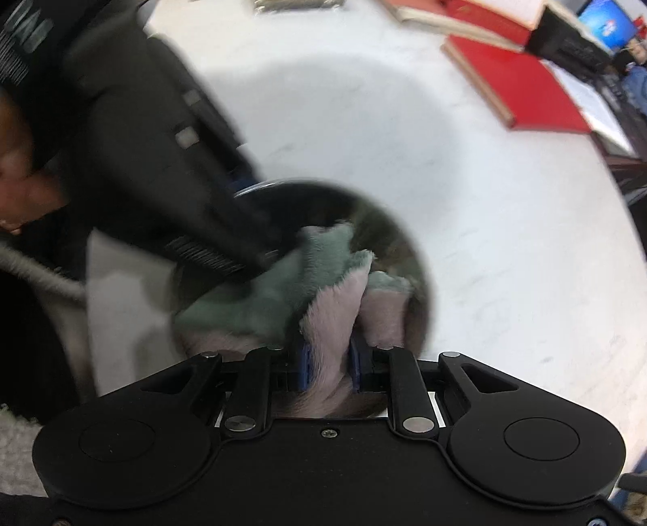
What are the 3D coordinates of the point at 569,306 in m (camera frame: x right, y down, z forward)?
(0.303, 0.048, 0.288)

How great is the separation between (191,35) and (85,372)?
51.2cm

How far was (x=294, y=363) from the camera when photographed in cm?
9.5

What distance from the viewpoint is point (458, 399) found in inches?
2.83

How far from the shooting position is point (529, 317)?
27.6 centimetres

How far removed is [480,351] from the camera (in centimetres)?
25.9

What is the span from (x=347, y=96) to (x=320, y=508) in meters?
0.392

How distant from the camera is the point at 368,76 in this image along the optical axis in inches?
13.84

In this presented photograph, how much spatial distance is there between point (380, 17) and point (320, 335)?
1.960 ft

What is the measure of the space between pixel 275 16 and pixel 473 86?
359 mm

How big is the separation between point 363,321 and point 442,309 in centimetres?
17.0

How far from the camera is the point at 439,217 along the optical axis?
296 mm

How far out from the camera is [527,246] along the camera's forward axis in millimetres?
302

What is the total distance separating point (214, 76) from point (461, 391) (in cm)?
42.9

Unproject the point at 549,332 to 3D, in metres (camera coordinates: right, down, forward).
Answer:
(0.255, 0.074, 0.274)

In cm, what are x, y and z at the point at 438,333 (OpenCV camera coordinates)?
(10.1, 6.0, 26.0)

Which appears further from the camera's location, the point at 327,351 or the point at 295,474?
the point at 327,351

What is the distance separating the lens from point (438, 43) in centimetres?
40.5

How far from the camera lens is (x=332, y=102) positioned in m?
0.327

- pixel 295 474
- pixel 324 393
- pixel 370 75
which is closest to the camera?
pixel 295 474

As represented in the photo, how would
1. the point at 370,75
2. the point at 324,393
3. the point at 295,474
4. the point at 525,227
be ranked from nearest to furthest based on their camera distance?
the point at 295,474 → the point at 324,393 → the point at 525,227 → the point at 370,75

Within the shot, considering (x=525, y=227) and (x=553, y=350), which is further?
(x=525, y=227)
